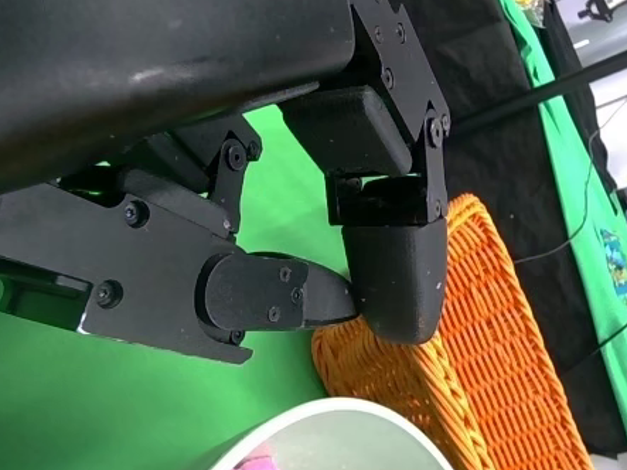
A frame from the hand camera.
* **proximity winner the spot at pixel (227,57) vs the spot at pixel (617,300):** The spot at pixel (227,57)
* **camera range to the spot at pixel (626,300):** 89 centimetres
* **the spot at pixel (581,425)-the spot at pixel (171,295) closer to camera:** The spot at pixel (171,295)
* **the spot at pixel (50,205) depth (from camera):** 9 centimetres
